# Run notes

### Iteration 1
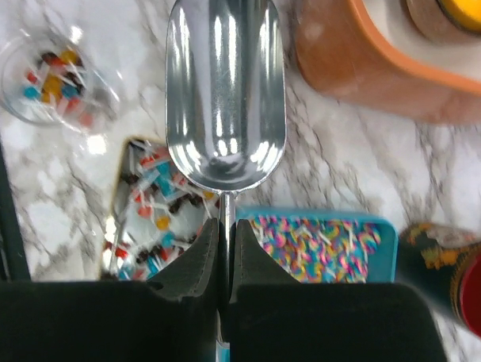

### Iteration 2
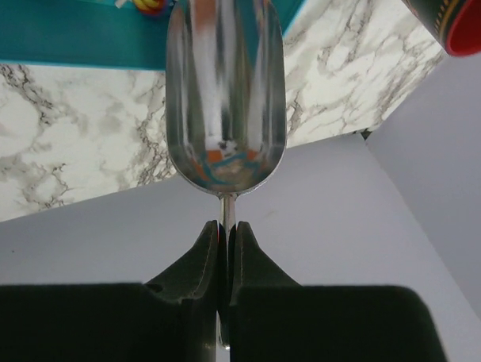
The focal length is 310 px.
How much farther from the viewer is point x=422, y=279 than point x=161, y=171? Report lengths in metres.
0.095

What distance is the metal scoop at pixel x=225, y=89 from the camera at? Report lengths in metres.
0.133

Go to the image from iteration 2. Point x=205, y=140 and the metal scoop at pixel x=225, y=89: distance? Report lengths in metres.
0.023

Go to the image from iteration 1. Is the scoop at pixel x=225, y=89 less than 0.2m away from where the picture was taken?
yes

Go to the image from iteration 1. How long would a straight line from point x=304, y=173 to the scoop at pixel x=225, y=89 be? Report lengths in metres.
0.255

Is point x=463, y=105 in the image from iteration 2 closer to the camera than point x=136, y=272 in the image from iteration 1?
no

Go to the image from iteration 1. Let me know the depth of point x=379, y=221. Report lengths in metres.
0.327

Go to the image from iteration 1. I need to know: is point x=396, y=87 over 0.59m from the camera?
no

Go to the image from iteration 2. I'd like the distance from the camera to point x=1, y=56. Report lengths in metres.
0.139

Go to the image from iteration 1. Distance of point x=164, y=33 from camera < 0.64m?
yes

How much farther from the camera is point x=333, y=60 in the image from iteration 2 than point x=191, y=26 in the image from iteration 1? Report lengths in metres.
0.203

